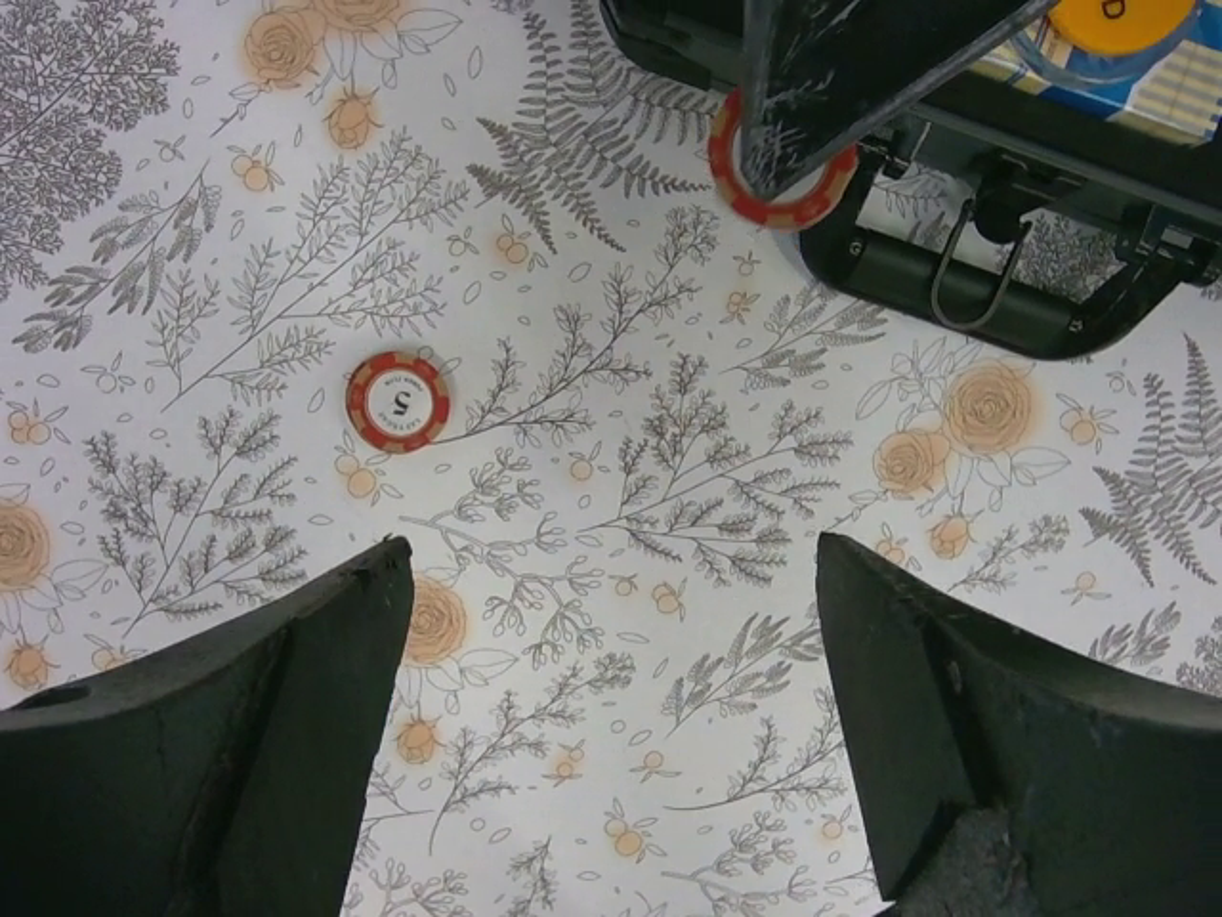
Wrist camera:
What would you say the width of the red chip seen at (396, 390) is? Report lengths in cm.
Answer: 4 centimeters.
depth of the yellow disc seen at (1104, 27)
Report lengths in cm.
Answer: 23 centimeters.
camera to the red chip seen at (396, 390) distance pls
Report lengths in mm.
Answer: 301 millimeters.
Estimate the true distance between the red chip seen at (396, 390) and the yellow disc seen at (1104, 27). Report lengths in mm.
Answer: 272 millimeters.
